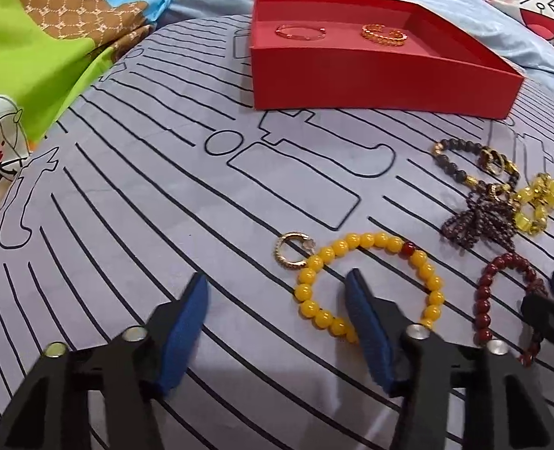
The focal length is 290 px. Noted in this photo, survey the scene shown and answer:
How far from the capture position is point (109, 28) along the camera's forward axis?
27.3 centimetres

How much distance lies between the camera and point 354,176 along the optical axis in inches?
6.37

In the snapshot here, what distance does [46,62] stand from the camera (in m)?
0.211

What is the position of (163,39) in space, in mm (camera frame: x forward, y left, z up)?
(306, 152, 243)

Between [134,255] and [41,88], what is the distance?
25.6cm

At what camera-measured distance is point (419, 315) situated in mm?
116

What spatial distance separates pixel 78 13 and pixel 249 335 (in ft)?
1.547

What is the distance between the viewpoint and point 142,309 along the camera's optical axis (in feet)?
0.386

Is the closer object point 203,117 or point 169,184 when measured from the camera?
point 169,184

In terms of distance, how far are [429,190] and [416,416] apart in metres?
0.138

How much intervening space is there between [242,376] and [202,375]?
0.016m

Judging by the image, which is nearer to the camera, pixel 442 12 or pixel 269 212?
pixel 269 212

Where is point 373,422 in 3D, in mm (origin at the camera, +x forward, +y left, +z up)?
(91, -38, -79)

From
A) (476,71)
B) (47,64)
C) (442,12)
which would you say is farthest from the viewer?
(442,12)

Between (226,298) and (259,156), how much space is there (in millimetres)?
88

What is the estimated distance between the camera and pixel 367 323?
0.090 meters

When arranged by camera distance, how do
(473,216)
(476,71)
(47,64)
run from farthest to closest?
1. (47,64)
2. (476,71)
3. (473,216)

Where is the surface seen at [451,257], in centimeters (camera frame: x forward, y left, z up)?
(13.1, -9.0, -1.9)

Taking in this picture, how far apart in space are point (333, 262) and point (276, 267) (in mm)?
27

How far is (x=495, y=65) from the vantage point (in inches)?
7.57

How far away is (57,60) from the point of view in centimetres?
22.0

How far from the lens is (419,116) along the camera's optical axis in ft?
0.647

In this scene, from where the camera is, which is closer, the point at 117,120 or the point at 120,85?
the point at 117,120
